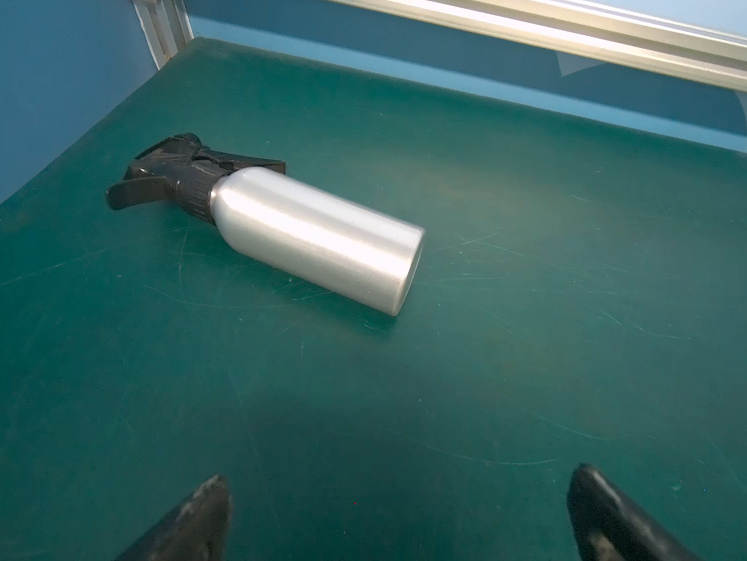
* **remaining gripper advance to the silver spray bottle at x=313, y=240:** 9.1 centimeters
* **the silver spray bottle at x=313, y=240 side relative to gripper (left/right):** left
